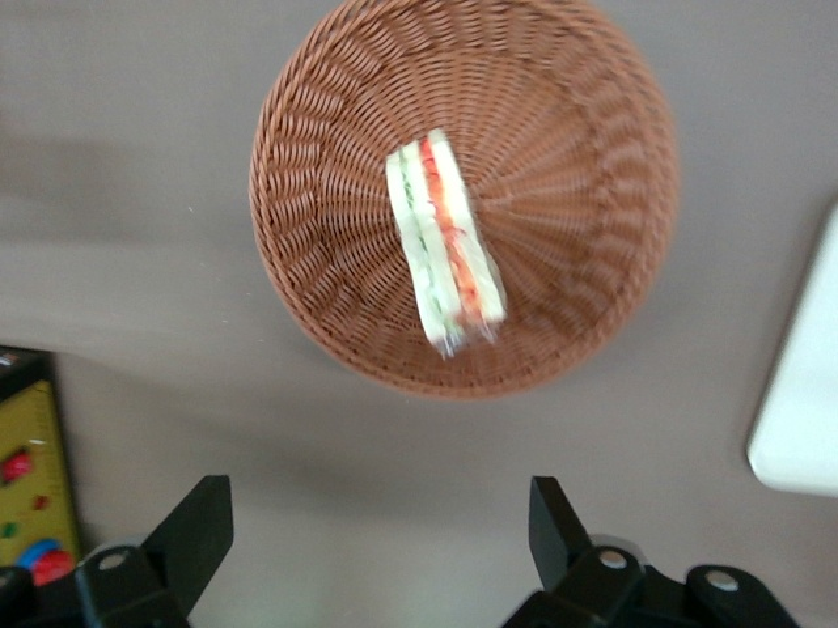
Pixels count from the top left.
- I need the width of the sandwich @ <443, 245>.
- 49 mm
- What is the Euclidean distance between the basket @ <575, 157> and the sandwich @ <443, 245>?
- 136 mm
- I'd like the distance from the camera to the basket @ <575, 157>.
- 375 mm
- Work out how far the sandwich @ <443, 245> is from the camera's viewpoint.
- 320 mm
